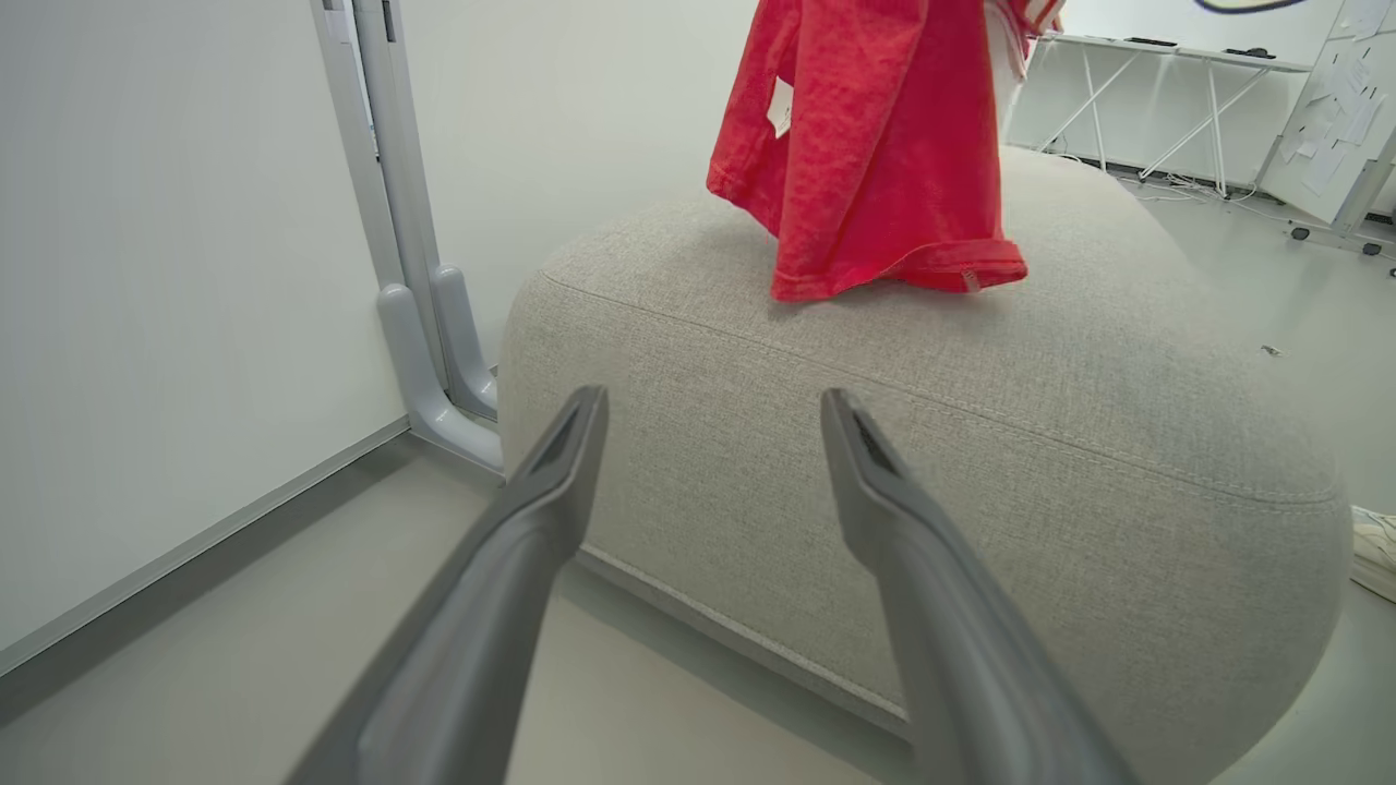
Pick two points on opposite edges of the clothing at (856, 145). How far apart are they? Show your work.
Actual size ≈ 15.8 cm
Edges: (714, 154), (996, 138)
Apparent size = sqrt((996 - 714)^2 + (154 - 138)^2) = 282 px
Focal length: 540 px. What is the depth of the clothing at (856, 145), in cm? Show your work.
Depth = focal length * actual size / apparent size = 540 * 15.8 / 282 = 30.3 cm
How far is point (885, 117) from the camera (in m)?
0.291
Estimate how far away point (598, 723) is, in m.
0.431
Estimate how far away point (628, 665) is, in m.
0.473
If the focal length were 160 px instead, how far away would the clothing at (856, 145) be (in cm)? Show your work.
Depth = focal length * actual size / apparent size = 160 * 15.8 / 282 = 9.0 cm
